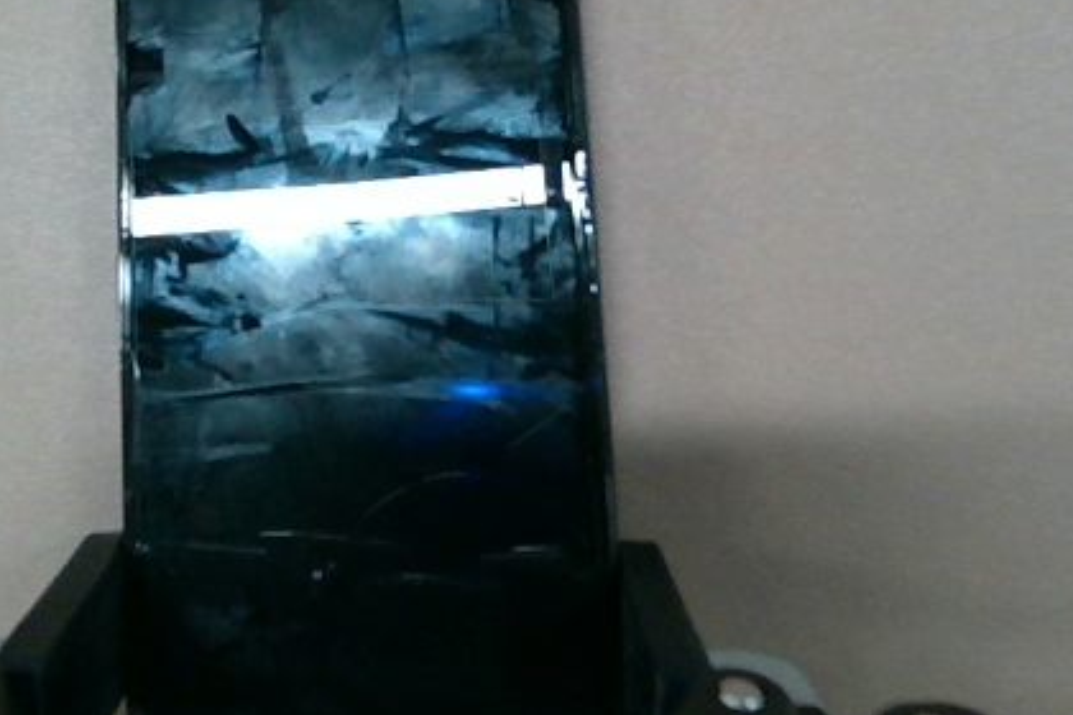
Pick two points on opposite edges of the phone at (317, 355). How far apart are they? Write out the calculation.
Physical span ~ 7.0 cm
Edges: (122, 359), (600, 350)
Span in the image = sqrt((600 - 122)**2 + (359 - 350)**2) = 478 px
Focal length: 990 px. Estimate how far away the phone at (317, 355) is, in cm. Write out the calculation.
Distance = focal length * physical span / span in the image = 990 * 7.0 / 478 = 14.5 cm
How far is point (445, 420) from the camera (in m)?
0.142
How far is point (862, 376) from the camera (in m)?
0.156
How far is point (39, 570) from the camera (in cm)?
15.9
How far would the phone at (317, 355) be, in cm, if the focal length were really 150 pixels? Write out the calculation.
Distance = focal length * physical span / span in the image = 150 * 7.0 / 478 = 2.2 cm
